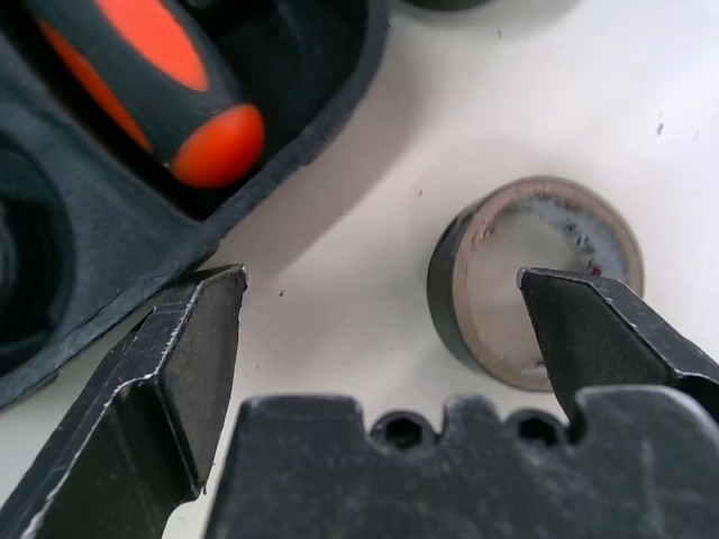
Q: Figure out whether point <626, 182> or point <92, 316> is nearer the camera. Return JSON.
A: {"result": "point <92, 316>"}
Q: Which is closest to the camera between the small dark tape roll seen at <453, 281> and point <627, 362>? Return JSON.
A: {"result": "point <627, 362>"}
Q: How far does point <672, 97> lie from the point of view of this shot? In cm, please. Return JSON.
A: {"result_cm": 13.1}
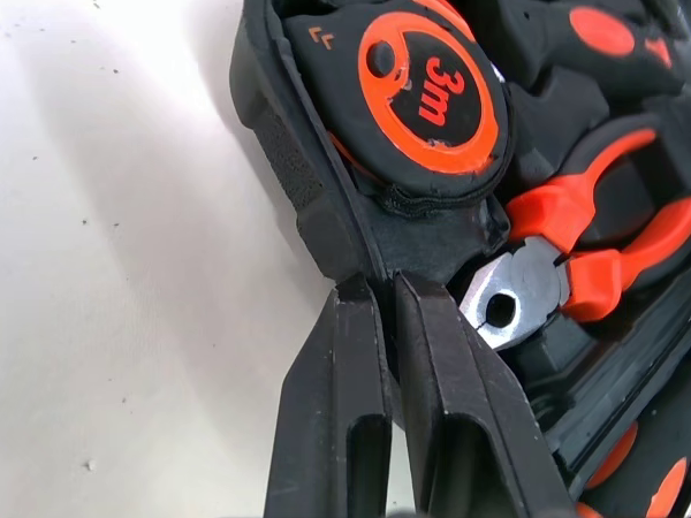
Q: Figure out whether the tape measure seen at <432, 83> or point <670, 66> is nearer the camera. Return JSON.
A: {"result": "tape measure seen at <432, 83>"}
Q: Which is closest to the camera between point <660, 222> and point <382, 196>? Return JSON.
A: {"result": "point <382, 196>"}
Q: How far does point <73, 306> lie from the point of view of this shot? In cm, please. Return JSON.
A: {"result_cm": 10.4}
